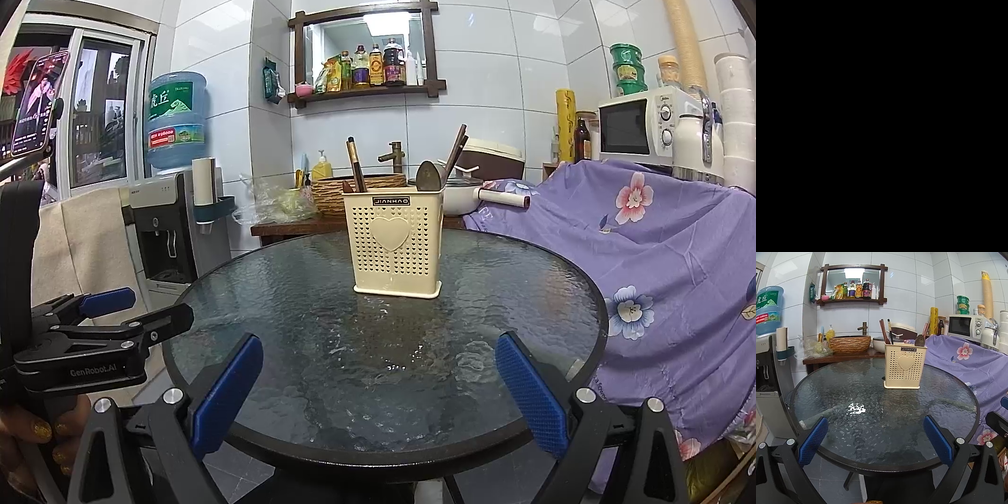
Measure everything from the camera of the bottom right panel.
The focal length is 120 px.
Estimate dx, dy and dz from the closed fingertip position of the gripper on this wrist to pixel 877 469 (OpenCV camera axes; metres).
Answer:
(0.001, 0.109, 0.024)

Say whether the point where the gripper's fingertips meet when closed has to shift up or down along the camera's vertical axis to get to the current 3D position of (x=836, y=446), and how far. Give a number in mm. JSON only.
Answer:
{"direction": "down", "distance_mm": 94}

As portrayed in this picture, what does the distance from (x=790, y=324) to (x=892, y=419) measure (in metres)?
1.056

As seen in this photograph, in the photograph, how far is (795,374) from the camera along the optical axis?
2.859 feet

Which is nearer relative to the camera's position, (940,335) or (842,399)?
(842,399)

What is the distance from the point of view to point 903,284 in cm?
113.0

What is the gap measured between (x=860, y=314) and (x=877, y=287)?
403mm

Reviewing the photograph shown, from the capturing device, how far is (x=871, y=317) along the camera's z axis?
1232mm

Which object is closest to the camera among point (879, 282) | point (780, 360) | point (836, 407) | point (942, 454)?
point (942, 454)

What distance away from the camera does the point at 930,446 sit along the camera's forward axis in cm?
20.0

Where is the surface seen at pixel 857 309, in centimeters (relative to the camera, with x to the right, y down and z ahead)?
(-26.2, -77.6, 115.4)

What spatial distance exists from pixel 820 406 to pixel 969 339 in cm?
117.2

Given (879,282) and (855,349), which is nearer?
(855,349)

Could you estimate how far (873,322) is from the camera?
125.6 centimetres

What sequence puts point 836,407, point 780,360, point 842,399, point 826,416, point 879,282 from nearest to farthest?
point 826,416 → point 836,407 → point 842,399 → point 780,360 → point 879,282

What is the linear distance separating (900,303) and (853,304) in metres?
0.549

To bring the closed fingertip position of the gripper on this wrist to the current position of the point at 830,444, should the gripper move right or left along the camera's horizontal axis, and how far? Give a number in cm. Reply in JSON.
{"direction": "left", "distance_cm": 9.5}

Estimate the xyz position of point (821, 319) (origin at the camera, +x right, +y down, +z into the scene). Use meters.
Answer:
(-0.671, -0.670, 1.093)

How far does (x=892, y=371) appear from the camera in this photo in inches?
15.90

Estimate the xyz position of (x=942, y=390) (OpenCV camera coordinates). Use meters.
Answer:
(0.245, 0.049, 0.431)

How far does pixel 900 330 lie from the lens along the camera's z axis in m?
1.111

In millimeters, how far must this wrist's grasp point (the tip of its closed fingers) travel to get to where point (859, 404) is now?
213

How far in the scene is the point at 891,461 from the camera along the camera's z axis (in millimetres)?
172

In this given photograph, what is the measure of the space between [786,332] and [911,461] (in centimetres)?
94.9

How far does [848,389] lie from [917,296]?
1.487 meters

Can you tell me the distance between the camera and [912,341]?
1.071m

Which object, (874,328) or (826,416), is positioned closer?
(826,416)
